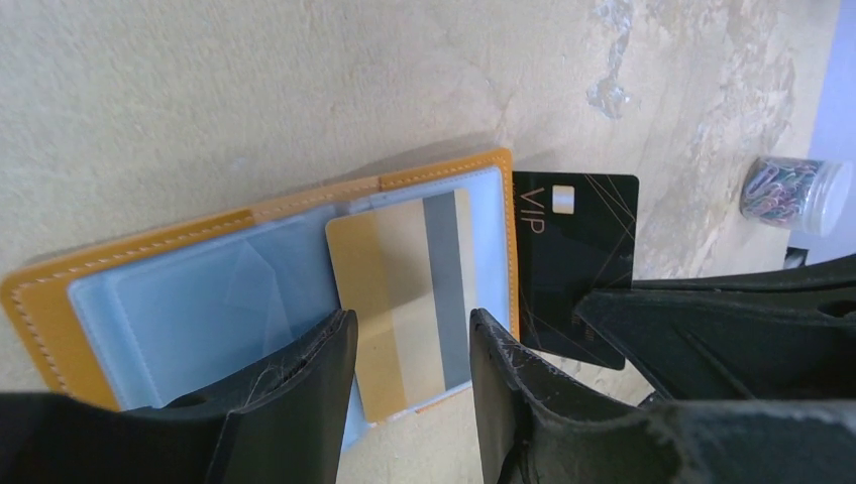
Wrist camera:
(1) In an unaltered print of this photo, which half, right or left, should you tell a friend to check for the black VIP card at (574, 207)?
Solution: Right
(2) To slide the card holder at (143, 315) away from the centre of the photo, which side of it should I push, left or right?
Solution: Right
(3) Suppose the picture is shown in a mirror. Does the card holder at (143, 315) then appear on the left?
Solution: No
